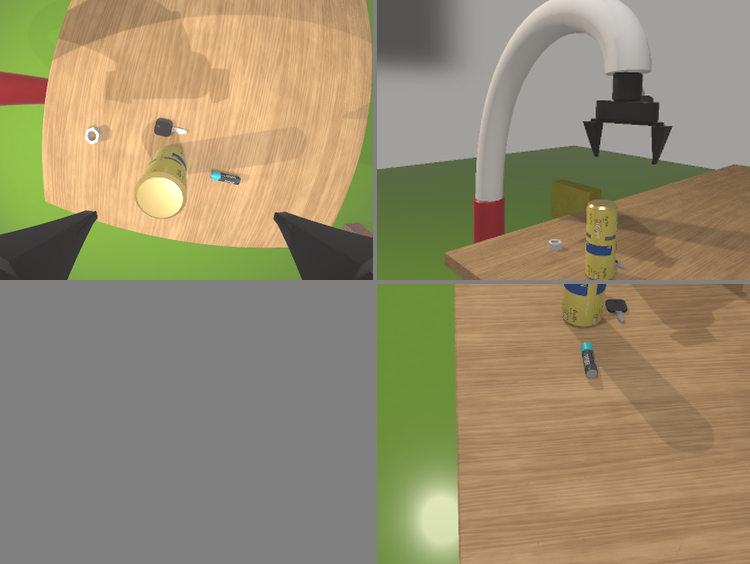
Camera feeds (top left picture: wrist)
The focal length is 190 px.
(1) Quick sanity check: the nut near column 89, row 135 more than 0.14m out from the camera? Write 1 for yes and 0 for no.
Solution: 1
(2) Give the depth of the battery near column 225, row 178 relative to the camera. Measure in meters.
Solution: I'd estimate 0.296m.
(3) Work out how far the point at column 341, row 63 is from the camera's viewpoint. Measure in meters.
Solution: Depth: 0.273m.
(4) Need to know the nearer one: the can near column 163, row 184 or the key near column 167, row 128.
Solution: The can sits closer.
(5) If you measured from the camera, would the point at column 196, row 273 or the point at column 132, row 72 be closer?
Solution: That would be the point at column 132, row 72.
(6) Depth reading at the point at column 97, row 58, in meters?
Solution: About 0.274m from the camera.
